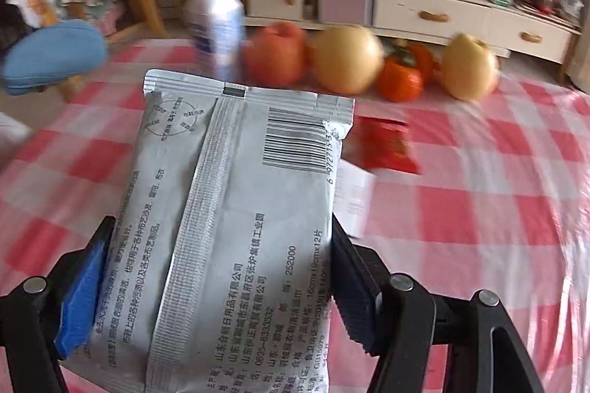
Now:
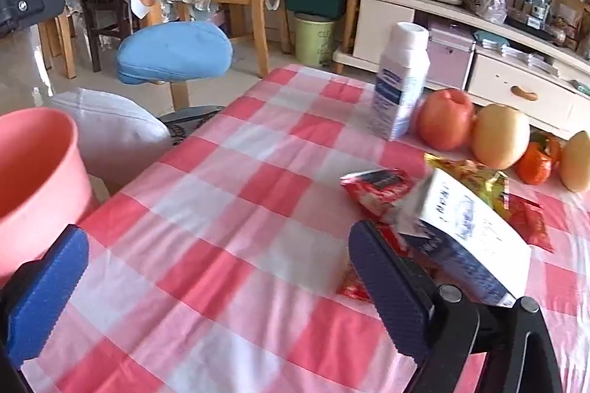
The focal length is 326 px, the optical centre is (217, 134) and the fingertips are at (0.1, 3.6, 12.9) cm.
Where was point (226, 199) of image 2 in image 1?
[57, 178]
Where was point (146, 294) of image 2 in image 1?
out of view
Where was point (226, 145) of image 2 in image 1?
[66, 131]
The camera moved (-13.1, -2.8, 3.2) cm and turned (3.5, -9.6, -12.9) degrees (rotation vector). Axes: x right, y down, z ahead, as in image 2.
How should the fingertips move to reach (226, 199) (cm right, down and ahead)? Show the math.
Same point in image 1: (57, 178)
Lens distortion: too large to triangulate
Estimated depth ≈ 29.8 cm
Right of the camera = (x - centre x) × depth / focal length = (226 - 217) × 29.8 / 326 = 0.8 cm
Down from the camera = (y - centre y) × depth / focal length = (199 - 134) × 29.8 / 326 = 5.9 cm
Offset = (right, down, depth) - fingertips = (0.8, 5.9, 29.8) - (0.1, 3.6, 12.9) = (0.7, 2.3, 16.9) cm
Between the fingers? no
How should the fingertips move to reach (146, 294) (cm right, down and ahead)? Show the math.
Same point in image 1: out of view, so can't triangulate
Estimated depth ≈ 21.9 cm
Right of the camera ≈ -5.3 cm
Down from the camera ≈ 12.0 cm
Offset = (right, down, depth) - fingertips = (-5.3, 12.0, 21.9) - (0.1, 3.6, 12.9) = (-5.4, 8.4, 9.0) cm
Between the fingers? no
